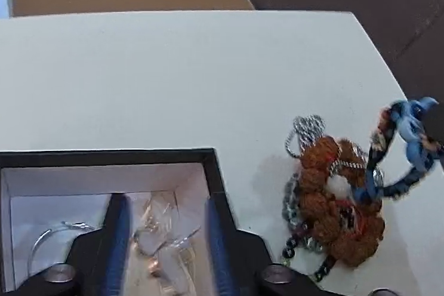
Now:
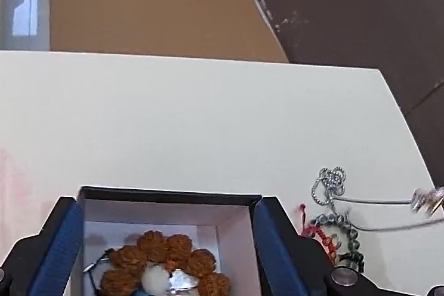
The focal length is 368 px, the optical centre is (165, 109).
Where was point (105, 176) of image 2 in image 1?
[45, 145]
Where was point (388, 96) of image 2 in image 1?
[365, 40]
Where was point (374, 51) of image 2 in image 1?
[349, 2]
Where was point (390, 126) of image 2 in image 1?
[370, 71]
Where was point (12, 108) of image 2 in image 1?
out of view
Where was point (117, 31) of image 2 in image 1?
[82, 7]
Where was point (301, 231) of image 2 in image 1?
[277, 191]
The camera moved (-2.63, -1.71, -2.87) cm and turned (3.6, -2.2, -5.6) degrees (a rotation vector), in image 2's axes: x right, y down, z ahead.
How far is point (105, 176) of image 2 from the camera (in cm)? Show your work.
In image 1: (45, 145)
Lens distortion: too large to triangulate
Depth ≈ 24.4 cm
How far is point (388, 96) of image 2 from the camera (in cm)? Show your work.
In image 1: (365, 40)
Lens distortion: too large to triangulate
Depth ≈ 39.6 cm
